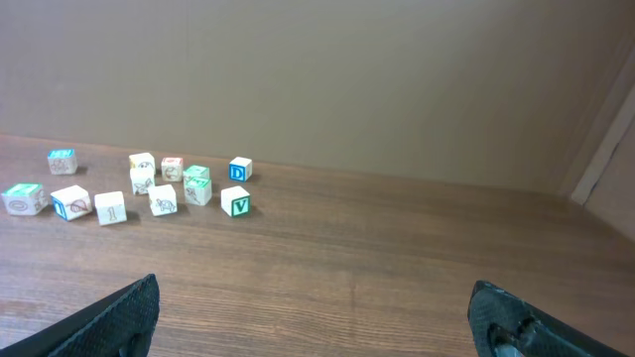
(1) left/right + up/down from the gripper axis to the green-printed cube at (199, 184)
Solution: Left 164 mm, down 127 mm.
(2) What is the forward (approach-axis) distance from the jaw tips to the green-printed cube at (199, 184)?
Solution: 335 mm.
